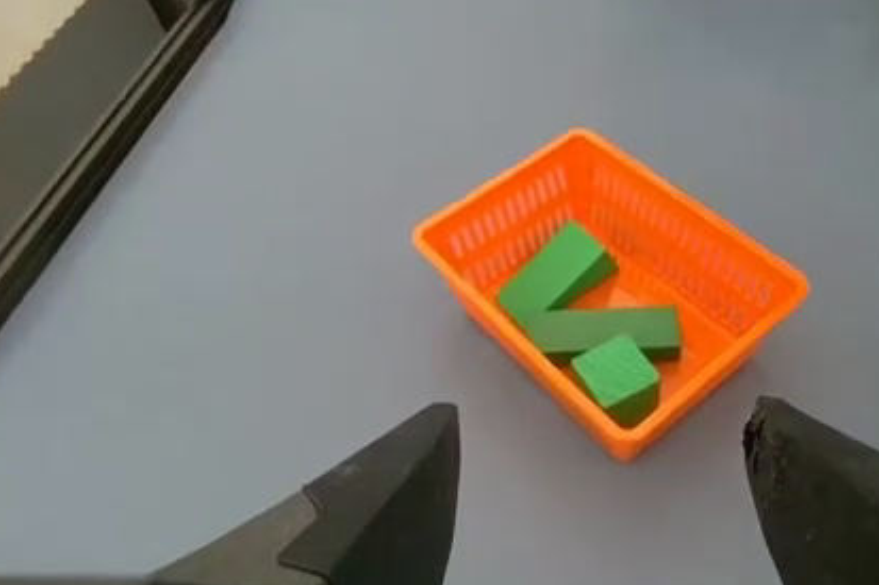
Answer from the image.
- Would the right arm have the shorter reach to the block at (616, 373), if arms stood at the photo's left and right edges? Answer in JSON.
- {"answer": "yes"}
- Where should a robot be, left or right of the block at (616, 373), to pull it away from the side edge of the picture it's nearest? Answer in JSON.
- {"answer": "left"}
